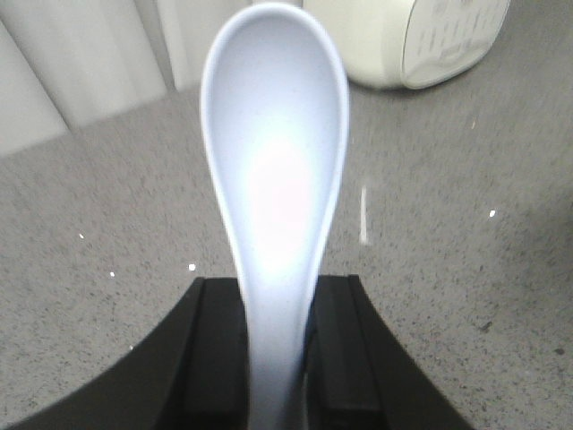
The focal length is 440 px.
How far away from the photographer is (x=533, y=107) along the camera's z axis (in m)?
0.51

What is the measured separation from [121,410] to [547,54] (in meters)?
0.66

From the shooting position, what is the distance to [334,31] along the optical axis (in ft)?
1.67

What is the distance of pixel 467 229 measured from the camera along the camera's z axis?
42.0 cm

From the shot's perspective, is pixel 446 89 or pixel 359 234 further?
pixel 446 89

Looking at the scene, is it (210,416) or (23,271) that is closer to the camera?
(210,416)

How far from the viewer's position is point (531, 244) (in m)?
0.41

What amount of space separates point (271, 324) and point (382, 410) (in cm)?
3.8

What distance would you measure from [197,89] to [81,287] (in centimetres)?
29.4

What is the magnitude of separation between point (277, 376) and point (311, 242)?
33mm

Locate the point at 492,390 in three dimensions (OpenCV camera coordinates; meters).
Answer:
(0.161, 0.145, 0.333)

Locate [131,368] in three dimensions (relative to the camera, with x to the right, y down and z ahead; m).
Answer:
(-0.025, 0.029, 0.075)

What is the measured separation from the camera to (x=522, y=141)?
482 mm

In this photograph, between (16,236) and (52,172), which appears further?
(52,172)

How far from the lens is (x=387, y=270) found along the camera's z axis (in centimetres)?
40.0

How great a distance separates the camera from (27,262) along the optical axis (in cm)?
43.7

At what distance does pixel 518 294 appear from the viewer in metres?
0.38

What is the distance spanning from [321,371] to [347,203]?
37.6cm

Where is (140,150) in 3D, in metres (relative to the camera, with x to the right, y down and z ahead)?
(-0.160, -0.053, 0.522)

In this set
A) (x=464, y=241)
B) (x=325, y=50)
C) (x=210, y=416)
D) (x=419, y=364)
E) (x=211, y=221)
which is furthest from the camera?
(x=211, y=221)

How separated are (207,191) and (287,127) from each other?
14.52 inches

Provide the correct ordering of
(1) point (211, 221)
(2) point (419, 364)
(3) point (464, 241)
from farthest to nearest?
(1) point (211, 221) → (3) point (464, 241) → (2) point (419, 364)

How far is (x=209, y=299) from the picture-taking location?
0.10m
